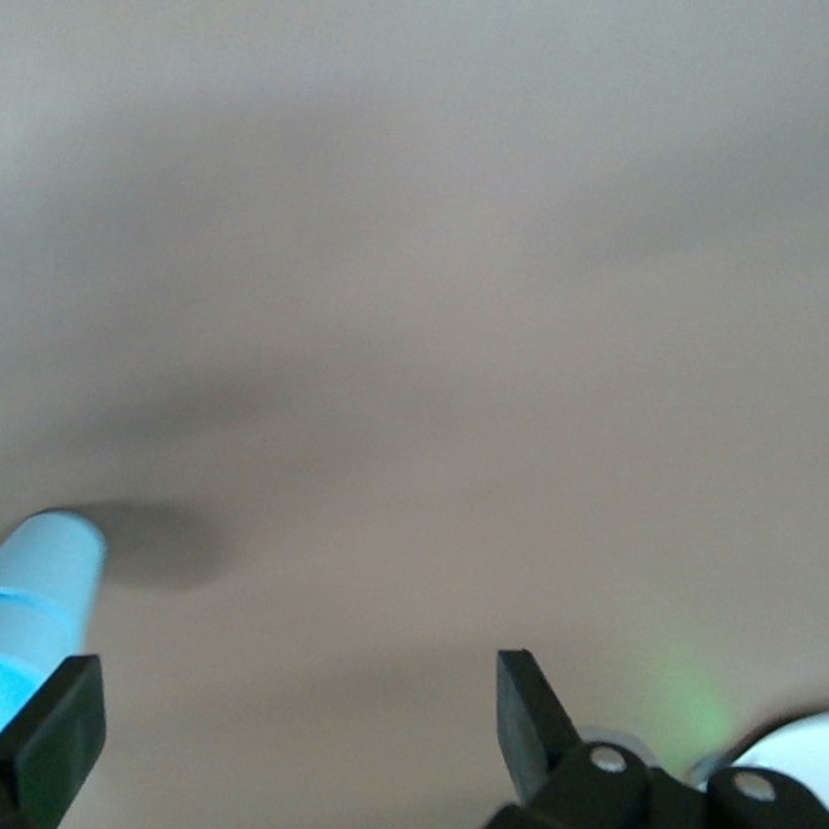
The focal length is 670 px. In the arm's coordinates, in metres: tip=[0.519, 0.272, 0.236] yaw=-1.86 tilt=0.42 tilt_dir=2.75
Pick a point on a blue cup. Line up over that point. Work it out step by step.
Blue cup: at (19, 617)
Where the gripper would land: (341, 312)
Error right in the picture ≈ -0.163 m
Error up in the picture ≈ -0.126 m
Picture right, in the arm's axes = (cos(yaw), sin(yaw)) = (cos(-1.86), sin(-1.86)) = (-0.285, -0.958)
Picture up, in the arm's axes = (-sin(yaw), cos(yaw)) = (0.958, -0.285)
Move = error right × picture right + error up × picture up = -0.163 × (-0.285, -0.958) + (-0.126) × (0.958, -0.285) = (-0.074, 0.192) m
Goal = tip + move = (0.519, 0.272) + (-0.074, 0.192) = (0.445, 0.464) m
Length of the move = √((-0.074)² + 0.192²) = 0.206 m
Lined up before moving (within 0.02 m)? 0.206 ≥ 0.02, so no
